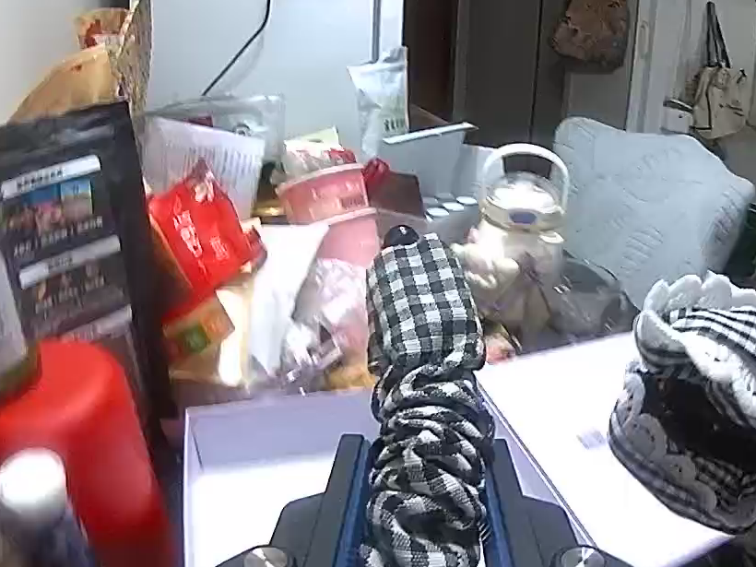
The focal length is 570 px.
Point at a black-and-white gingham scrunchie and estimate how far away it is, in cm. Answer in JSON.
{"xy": [421, 546], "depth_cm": 9.0}
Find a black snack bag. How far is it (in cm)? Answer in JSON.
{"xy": [74, 218], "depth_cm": 30.3}
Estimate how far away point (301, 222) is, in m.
0.50
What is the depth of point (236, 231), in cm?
48.2
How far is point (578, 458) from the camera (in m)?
0.35
